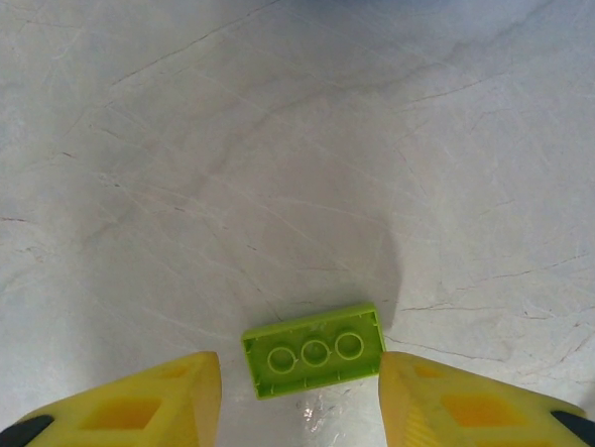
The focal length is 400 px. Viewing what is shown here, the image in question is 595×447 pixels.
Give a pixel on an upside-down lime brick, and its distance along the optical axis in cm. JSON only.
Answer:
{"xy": [314, 360], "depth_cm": 18.3}

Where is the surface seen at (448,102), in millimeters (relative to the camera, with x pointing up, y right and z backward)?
(55, 68, -178)

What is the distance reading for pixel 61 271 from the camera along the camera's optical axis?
0.195 meters

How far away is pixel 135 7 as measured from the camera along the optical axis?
179 millimetres

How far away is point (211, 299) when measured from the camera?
193 mm

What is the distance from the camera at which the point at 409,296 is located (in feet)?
0.620

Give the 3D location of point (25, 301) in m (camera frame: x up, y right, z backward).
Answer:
(-0.039, -0.138, -0.198)

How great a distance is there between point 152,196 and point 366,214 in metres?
0.102

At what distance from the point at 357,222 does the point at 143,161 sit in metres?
0.105

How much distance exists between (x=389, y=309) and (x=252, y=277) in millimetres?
68

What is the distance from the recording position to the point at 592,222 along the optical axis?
18.1 cm

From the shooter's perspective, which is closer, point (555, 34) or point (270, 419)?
point (555, 34)

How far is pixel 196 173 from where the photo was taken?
7.34 inches

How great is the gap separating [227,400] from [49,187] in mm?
137

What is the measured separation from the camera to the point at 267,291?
0.629ft

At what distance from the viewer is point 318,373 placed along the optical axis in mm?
185

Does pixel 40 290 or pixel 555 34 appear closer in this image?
pixel 555 34
